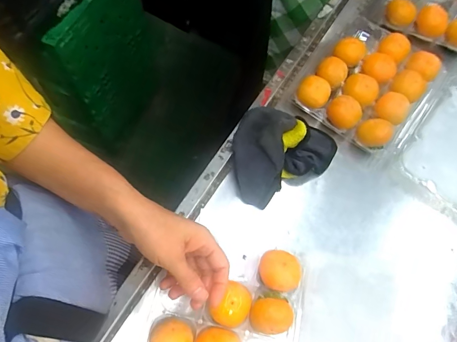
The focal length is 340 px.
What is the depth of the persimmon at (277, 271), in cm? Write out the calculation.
Edges: (257, 271), (302, 271)
Real size ~ 5.5 cm
Size in the image = 302 - 257 = 45 px
Distance = focal length * real size / size in the image = 340 * 5.5 / 45 = 41.6 cm
